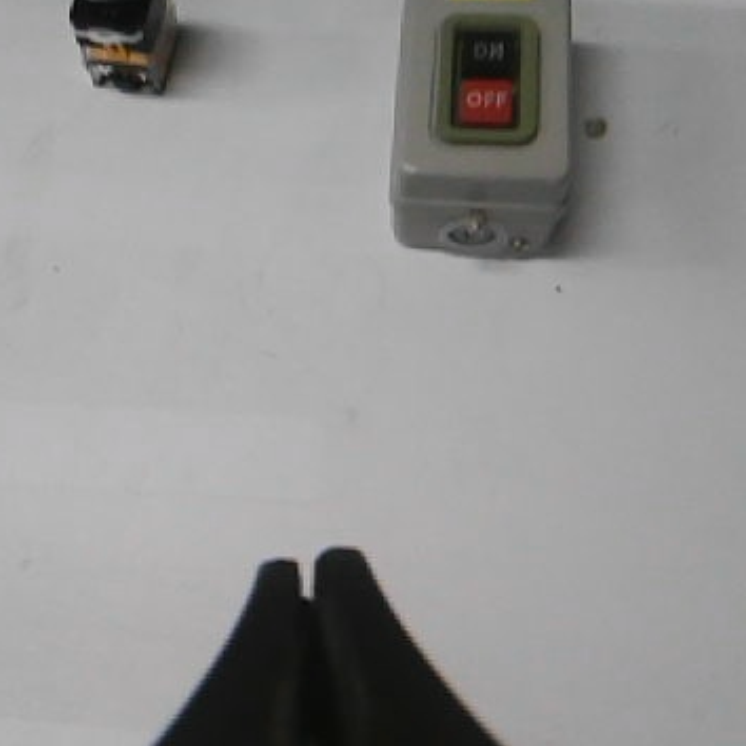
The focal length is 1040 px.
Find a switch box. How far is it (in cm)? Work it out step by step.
Pixel: (481, 165)
Opposite edges: (397, 98), (568, 107)
Span in pixels = sqrt((568 - 397)**2 + (107 - 98)**2) = 171 px
True span ~ 5.6 cm
Distance = focal length * true span / span in pixels = 1040 * 5.6 / 171 = 34.1 cm
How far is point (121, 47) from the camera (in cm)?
38.9
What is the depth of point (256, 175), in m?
0.40
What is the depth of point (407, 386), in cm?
35.6
